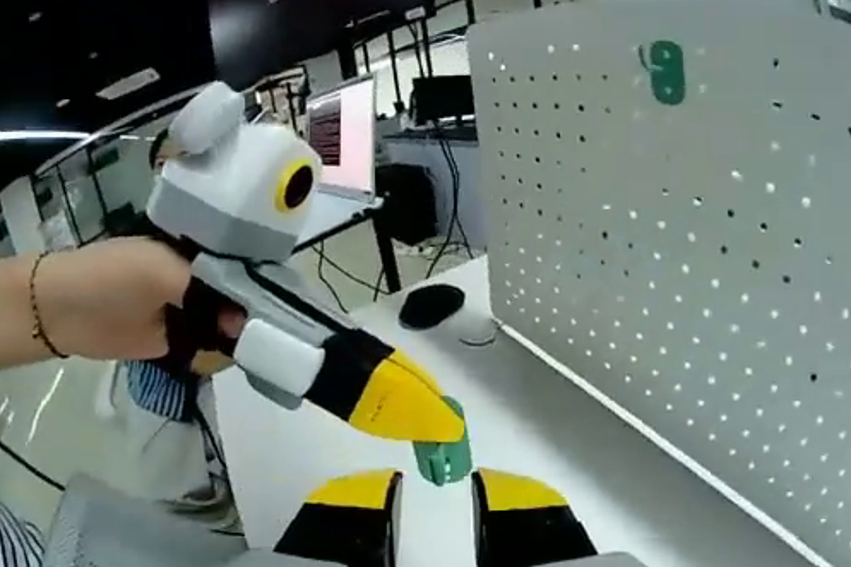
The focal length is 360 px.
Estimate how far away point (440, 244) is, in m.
2.489
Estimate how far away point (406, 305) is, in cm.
52.5
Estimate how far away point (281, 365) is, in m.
0.123
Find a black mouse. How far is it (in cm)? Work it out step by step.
Location: (430, 305)
Endpoints: (403, 306), (461, 306)
Size in the image = 461 - 403 = 58 px
True size ≈ 8.4 cm
Distance = focal length * true size / size in the image = 360 * 8.4 / 58 = 52.1 cm
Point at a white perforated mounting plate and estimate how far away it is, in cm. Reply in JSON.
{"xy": [718, 223], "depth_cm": 18.0}
